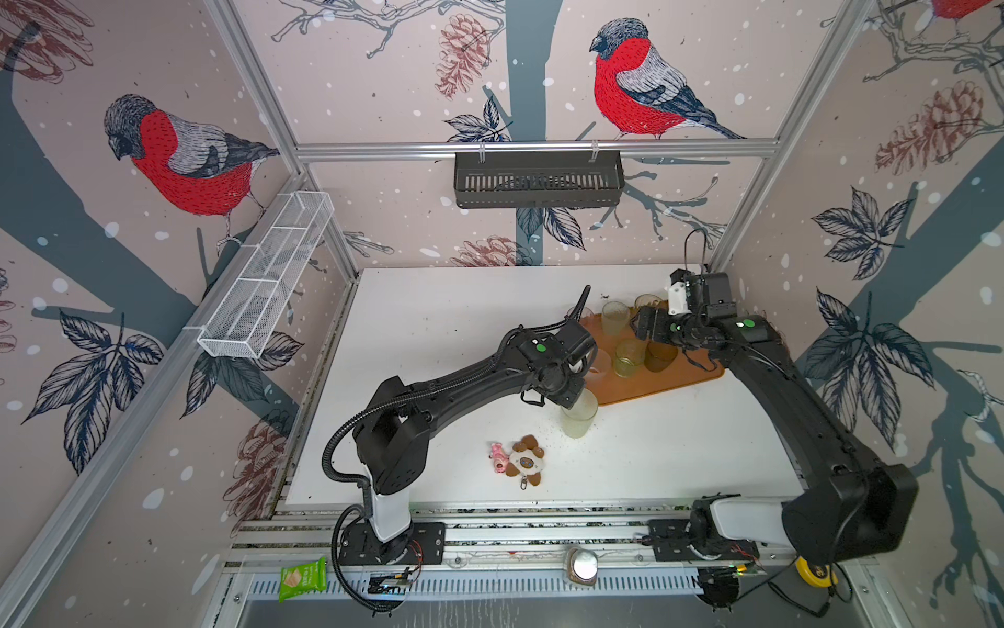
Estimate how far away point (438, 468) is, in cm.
87.1
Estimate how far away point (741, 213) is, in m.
1.08
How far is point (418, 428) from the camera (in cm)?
43.9
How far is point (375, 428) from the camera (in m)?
0.48
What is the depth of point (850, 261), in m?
0.75
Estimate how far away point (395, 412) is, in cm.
51.5
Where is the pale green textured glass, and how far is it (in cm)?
(615, 314), 105.8 cm
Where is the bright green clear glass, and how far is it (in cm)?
(629, 357), 99.9 cm
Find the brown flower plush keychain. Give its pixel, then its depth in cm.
(526, 457), 82.2 cm
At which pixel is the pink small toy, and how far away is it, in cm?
(500, 459), 81.4 cm
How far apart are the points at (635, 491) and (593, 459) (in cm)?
10.2
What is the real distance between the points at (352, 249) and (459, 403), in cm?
89.0
